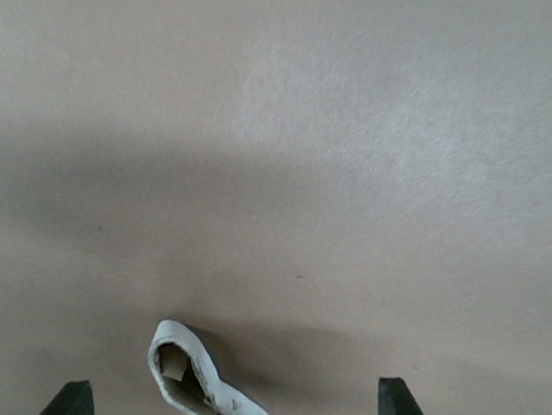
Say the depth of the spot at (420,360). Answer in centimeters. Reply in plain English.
The camera is separated from the spot at (420,360) by 18.9 cm.
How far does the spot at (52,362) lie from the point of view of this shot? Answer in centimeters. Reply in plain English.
The distance from the camera to the spot at (52,362) is 18.7 cm.
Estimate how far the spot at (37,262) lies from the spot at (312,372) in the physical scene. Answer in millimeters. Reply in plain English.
Measured in 3D, the distance from the spot at (312,372) to the spot at (37,262) is 114 mm.
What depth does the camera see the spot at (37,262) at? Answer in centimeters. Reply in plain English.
The depth of the spot at (37,262) is 18.3 cm.
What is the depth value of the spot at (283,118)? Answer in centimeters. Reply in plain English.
The camera is separated from the spot at (283,118) by 17.9 cm.
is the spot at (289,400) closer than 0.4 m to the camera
yes
